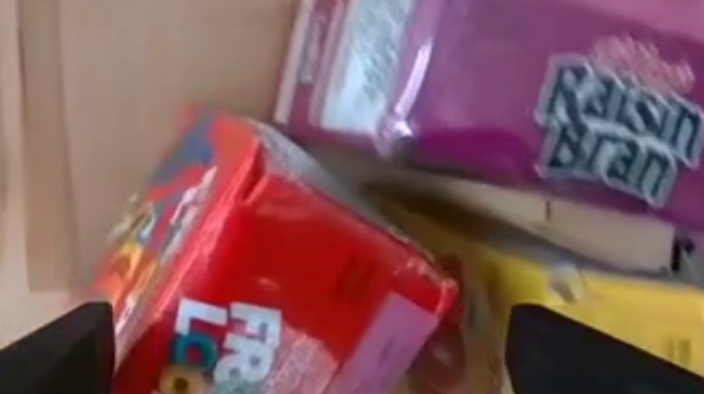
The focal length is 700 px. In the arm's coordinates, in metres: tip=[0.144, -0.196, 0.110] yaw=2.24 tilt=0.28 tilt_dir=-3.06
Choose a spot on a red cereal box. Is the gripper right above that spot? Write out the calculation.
Red cereal box: at (263, 351)
Spot straight below the gripper: (311, 326)
Error right in the picture ≈ -0.007 m
Error up in the picture ≈ -0.004 m
Picture right, in the arm's axes = (cos(yaw), sin(yaw)) = (cos(2.24), sin(2.24)) = (-0.620, 0.784)
Picture up, in the arm's axes = (-sin(yaw), cos(yaw)) = (-0.784, -0.620)
Move = error right · picture right + error up · picture up = -0.007 · (-0.620, 0.784) + (-0.004) · (-0.784, -0.620) = (0.007, -0.003) m
Target = tip + move = (0.144, -0.196) + (0.007, -0.003) = (0.151, -0.199) m
Length of the move = √(0.007² + (-0.003)²) = 0.008 m
Lined up (within 0.02 m)? 0.008 < 0.02, so yes
